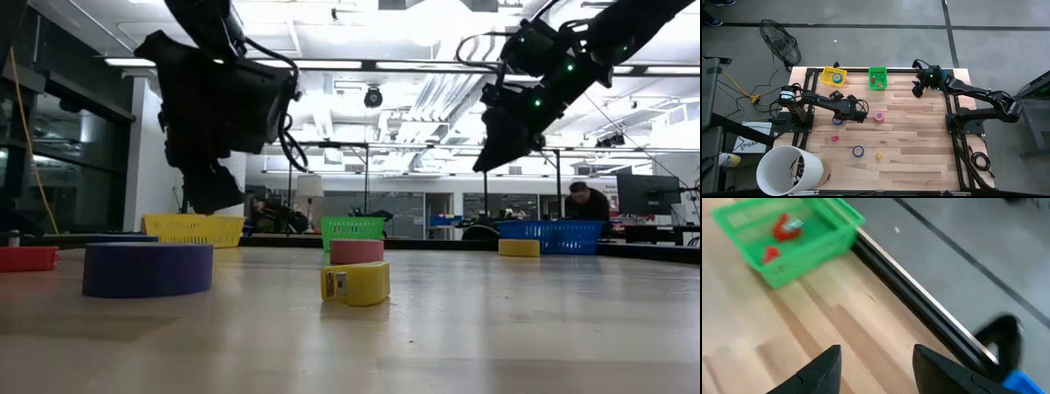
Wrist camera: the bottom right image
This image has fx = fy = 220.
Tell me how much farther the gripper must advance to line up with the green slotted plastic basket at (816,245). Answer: 173 mm
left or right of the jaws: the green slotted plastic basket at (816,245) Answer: Left
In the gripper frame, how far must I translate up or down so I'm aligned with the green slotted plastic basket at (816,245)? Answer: Up: 41 mm
